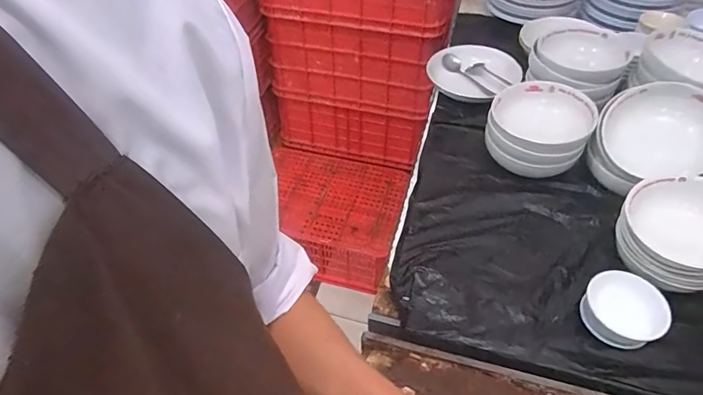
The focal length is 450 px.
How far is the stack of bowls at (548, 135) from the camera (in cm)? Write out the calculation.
Edges: (484, 129), (594, 129)
Actual size ≈ 20.2 cm
Size in the image = 594 − 484 = 110 px
Depth = focal length × actual size / size in the image = 450 × 20.2 / 110 = 82.6 cm
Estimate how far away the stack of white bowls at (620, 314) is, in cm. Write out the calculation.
Edges: (579, 309), (671, 309)
Actual size ≈ 12.4 cm
Size in the image = 671 − 579 = 92 px
Depth = focal length × actual size / size in the image = 450 × 12.4 / 92 = 60.7 cm
